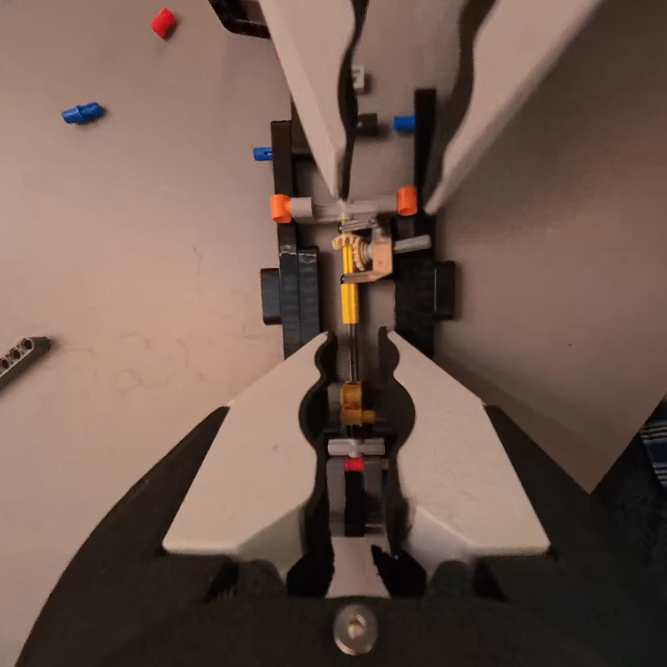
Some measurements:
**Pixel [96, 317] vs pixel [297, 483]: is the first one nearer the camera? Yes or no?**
No.

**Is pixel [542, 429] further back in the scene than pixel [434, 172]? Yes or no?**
Yes.

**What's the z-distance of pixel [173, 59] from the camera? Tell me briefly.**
About 17.6 cm from the camera.

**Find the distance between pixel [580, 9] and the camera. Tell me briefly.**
7.6 cm from the camera.

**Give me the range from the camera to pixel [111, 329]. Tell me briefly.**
That's 18.4 cm.

